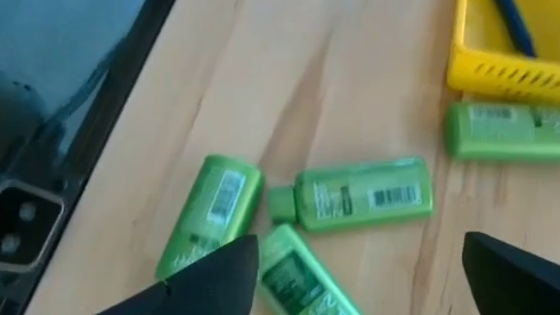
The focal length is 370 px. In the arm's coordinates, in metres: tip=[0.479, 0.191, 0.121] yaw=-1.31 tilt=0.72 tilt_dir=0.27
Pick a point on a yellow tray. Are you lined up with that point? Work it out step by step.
Yellow tray: pixel (553, 69)
Going straight down, the gripper lands at: (352, 284)
Error right in the picture ≈ 0.114 m
Error up in the picture ≈ 0.112 m
Picture right, in the arm's axes = (cos(yaw), sin(yaw)) = (cos(-1.31), sin(-1.31)) = (0.258, -0.966)
Picture up, in the arm's axes = (-sin(yaw), cos(yaw)) = (0.966, 0.258)
Move = error right * picture right + error up * picture up = 0.114 * (0.258, -0.966) + 0.112 * (0.966, 0.258) = (0.138, -0.081) m
New position = tip + move = (0.479, 0.191) + (0.138, -0.081) = (0.617, 0.110) m
Distance to move = sqrt(0.138^2 + (-0.081)^2) = 0.160 m
Lined up (within 0.02 m)? 0.160 >= 0.02, so no
